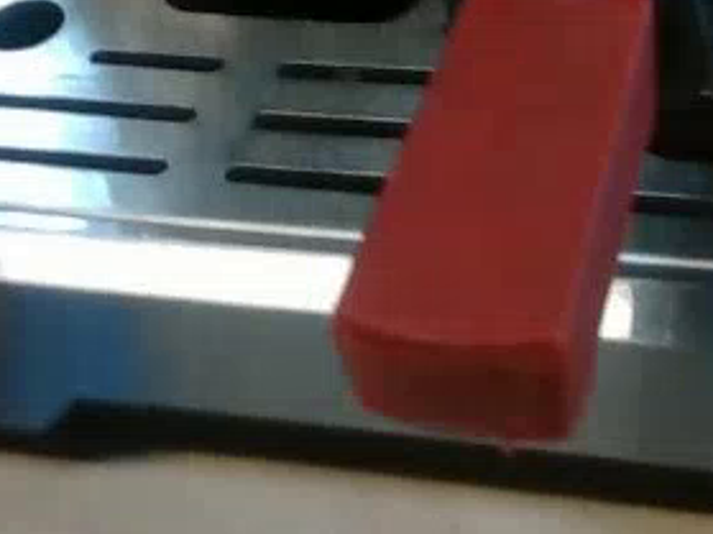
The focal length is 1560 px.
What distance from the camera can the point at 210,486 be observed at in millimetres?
320

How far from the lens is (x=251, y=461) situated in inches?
12.72

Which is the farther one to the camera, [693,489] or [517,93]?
[693,489]

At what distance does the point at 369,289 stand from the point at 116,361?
17.0 centimetres

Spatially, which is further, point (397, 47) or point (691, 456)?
point (397, 47)

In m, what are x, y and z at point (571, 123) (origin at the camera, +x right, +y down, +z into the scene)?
(0.020, -0.013, 0.145)

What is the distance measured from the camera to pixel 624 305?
10.28 inches

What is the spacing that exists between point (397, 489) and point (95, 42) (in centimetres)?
11.4

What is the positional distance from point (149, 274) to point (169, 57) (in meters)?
0.06

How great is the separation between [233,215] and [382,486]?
0.209 feet

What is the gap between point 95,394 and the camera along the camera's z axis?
0.31 metres

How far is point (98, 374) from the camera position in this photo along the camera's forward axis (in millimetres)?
302

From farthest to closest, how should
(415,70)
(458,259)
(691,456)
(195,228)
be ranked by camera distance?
(415,70)
(195,228)
(691,456)
(458,259)

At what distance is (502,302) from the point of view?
13.2cm

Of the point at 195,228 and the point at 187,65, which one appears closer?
the point at 195,228

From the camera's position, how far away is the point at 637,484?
300 millimetres

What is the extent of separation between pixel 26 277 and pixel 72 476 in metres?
0.05

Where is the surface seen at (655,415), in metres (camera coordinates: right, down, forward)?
(0.051, 0.026, 0.265)

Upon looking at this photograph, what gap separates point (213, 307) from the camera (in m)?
0.28

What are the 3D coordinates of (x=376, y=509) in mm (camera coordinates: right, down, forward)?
(4, 48, 308)

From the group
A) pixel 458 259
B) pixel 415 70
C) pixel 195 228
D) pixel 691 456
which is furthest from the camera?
pixel 415 70

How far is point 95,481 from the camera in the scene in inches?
12.87

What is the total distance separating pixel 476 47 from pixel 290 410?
0.15 meters
